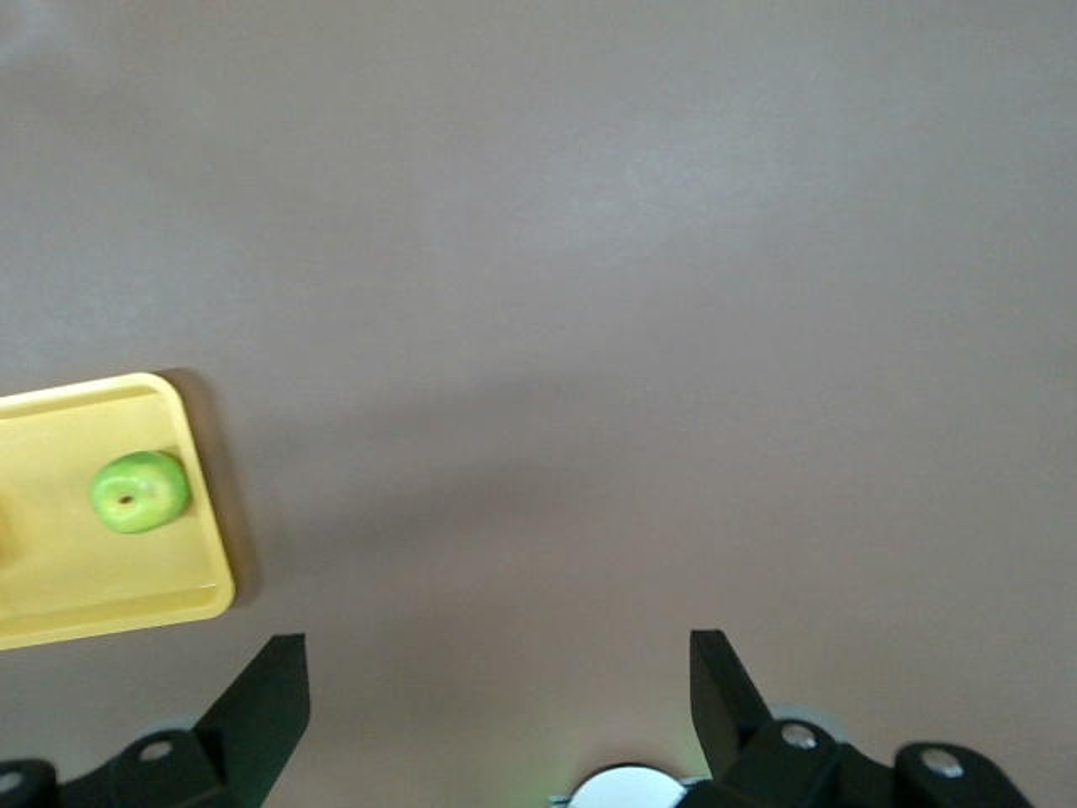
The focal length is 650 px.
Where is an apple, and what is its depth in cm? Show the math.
Pixel: (140, 490)
Opposite edges: (124, 455), (155, 528)
Apparent span = sqrt((155 - 124)^2 + (528 - 455)^2) = 79 px
True span: about 7.6 cm
Distance = focal length * true span / apparent span = 650 * 7.6 / 79 = 62.5 cm
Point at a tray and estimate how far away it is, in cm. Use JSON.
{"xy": [120, 610], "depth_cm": 69.3}
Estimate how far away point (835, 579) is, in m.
0.672
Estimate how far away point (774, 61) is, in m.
0.576
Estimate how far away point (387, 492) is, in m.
0.672
